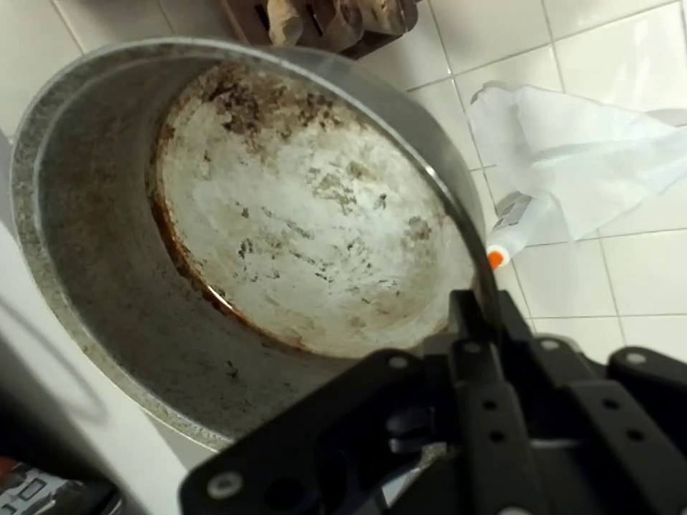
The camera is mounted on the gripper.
Could you check which is nearer to the camera, the point at (x=638, y=28) or the point at (x=171, y=322)?
=> The point at (x=171, y=322).
quick check: the point at (x=94, y=189) or the point at (x=223, y=316) closer to cam?
=> The point at (x=94, y=189).
Can you tell how far the point at (x=123, y=435) is from the camera? Round it. Don't use digits.
=> Twenty-six centimetres.
